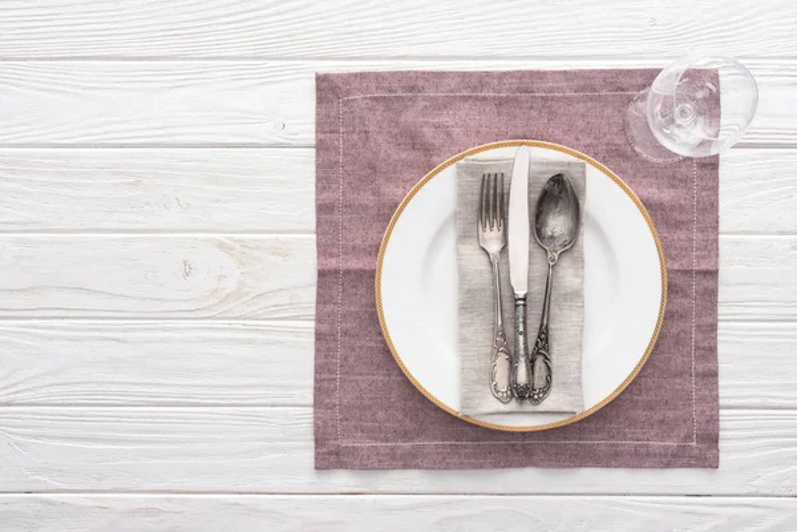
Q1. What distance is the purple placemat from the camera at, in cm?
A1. about 114.9cm

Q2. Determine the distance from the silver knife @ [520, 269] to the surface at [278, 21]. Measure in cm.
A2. about 33.7cm

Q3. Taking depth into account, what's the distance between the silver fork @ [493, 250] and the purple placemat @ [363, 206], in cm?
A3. about 13.5cm

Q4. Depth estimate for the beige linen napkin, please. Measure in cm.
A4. about 111.9cm

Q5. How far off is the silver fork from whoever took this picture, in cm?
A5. about 110.9cm

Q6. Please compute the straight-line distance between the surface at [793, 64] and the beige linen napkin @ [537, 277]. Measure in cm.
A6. about 32.5cm

